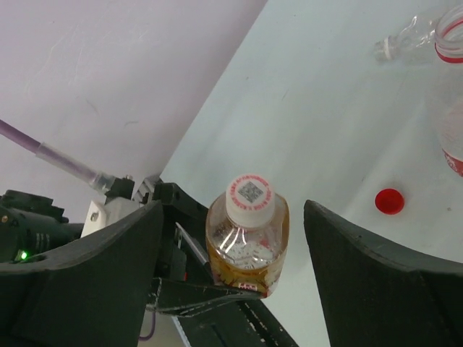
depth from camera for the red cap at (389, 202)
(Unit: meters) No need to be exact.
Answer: 0.35
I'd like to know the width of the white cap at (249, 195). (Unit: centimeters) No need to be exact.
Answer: 3
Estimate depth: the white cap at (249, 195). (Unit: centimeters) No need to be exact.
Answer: 17
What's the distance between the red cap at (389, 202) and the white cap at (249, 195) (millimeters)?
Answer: 265
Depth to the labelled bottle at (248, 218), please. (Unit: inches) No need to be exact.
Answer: 7
